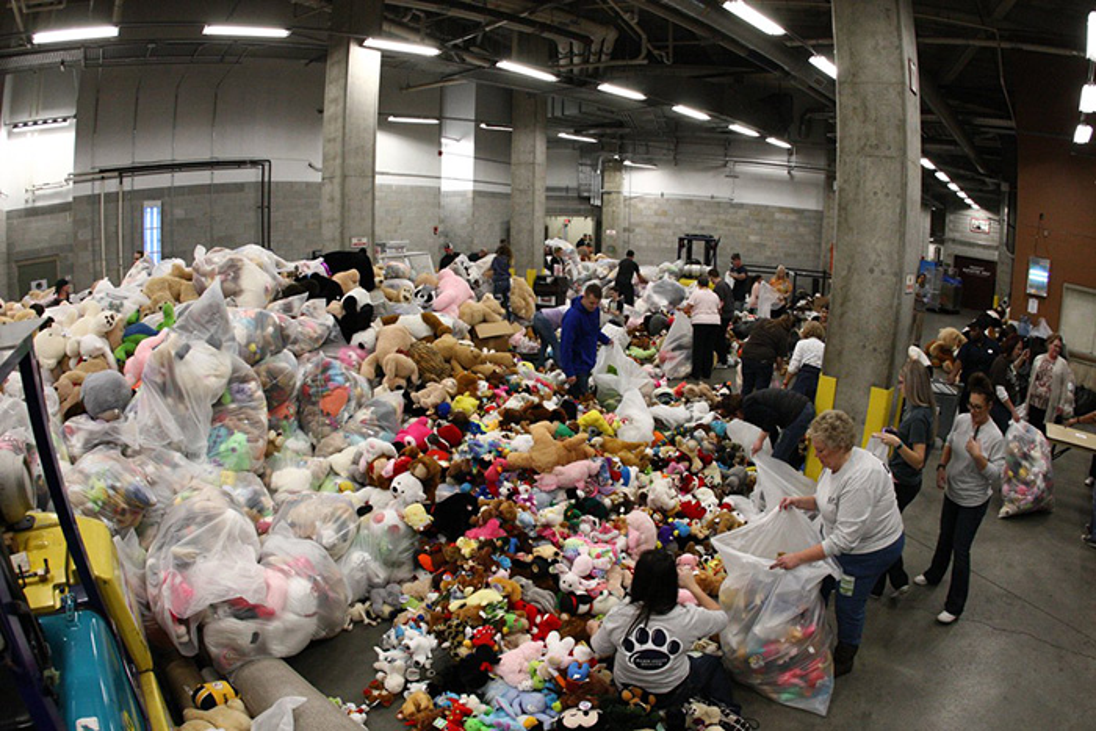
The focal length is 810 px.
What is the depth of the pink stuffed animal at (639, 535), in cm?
528.3
